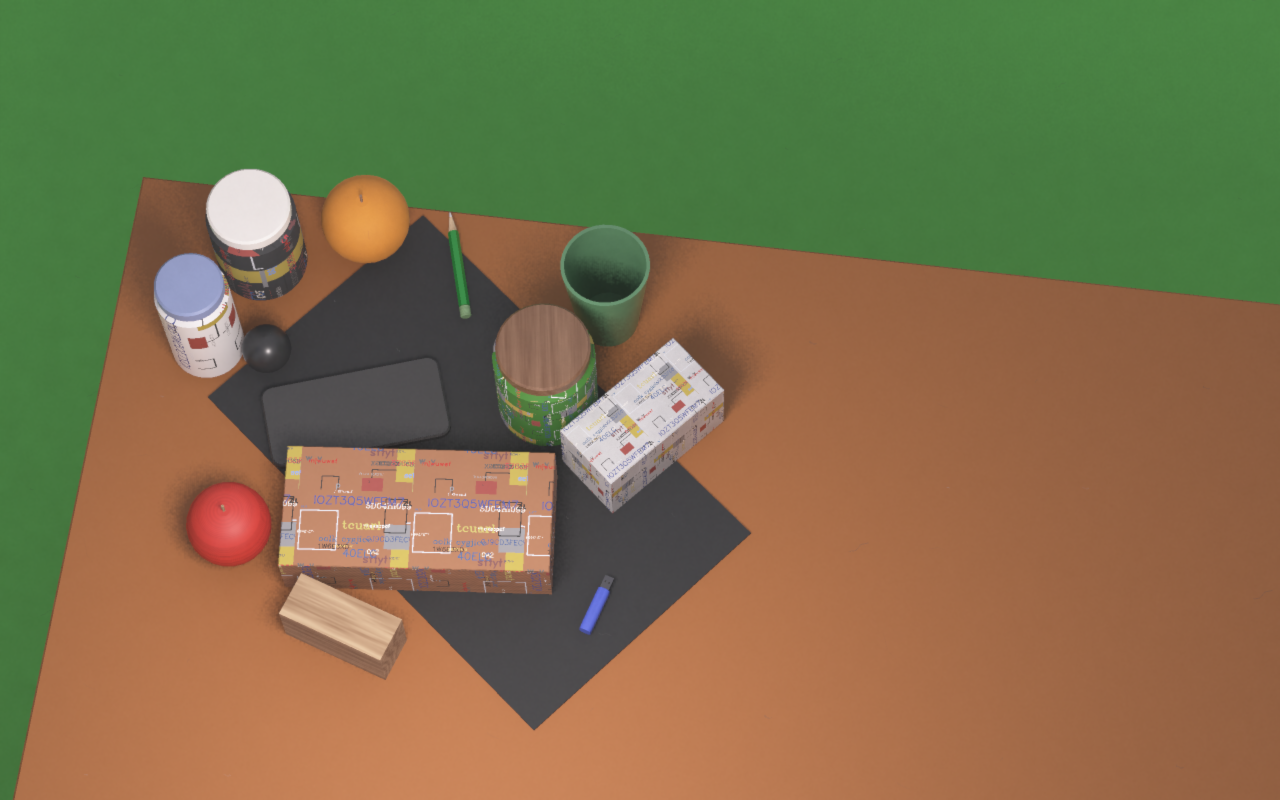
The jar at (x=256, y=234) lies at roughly 2.8 metres from the camera.
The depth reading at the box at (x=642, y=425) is 2.8 metres.
